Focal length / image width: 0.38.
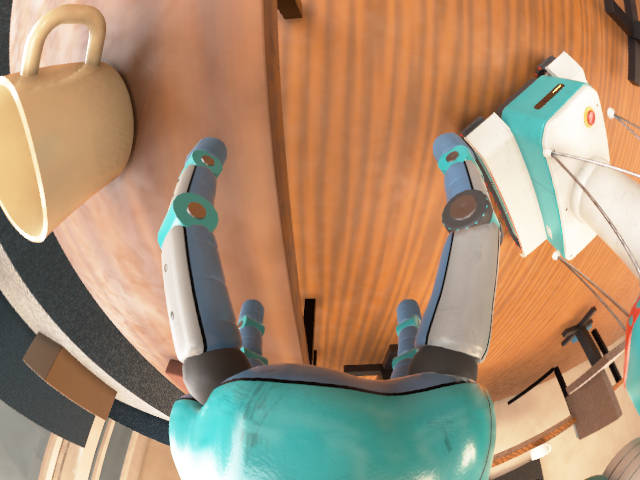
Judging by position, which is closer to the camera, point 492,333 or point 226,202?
point 226,202

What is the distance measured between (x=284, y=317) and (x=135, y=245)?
0.503 feet

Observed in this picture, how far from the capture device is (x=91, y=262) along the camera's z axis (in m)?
0.194

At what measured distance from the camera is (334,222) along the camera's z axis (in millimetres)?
694

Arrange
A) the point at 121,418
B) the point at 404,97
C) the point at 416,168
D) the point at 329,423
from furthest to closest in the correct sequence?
1. the point at 121,418
2. the point at 416,168
3. the point at 404,97
4. the point at 329,423

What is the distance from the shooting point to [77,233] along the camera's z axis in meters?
0.171

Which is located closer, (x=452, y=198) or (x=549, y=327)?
(x=452, y=198)

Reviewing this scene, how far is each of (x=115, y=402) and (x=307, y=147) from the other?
146.7 cm

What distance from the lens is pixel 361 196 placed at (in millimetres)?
644

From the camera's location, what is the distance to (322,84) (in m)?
0.481

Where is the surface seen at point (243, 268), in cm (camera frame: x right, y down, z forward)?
(-6.0, 2.2, 18.4)

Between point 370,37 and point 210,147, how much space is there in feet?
1.794

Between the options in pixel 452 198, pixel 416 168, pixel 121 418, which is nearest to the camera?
pixel 452 198

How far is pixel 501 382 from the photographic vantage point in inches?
65.43

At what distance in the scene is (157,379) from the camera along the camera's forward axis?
25.49 inches

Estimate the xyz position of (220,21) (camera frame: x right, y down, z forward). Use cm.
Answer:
(-5.3, -11.6, 8.6)

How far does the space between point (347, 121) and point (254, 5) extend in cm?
48.6

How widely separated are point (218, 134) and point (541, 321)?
5.981 feet

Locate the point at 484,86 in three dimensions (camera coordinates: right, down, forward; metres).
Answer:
(0.417, -0.390, 0.439)

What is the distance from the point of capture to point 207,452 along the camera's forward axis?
25mm

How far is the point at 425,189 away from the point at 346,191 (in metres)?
0.220

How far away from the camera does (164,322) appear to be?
24.4cm

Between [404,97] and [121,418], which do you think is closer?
[404,97]
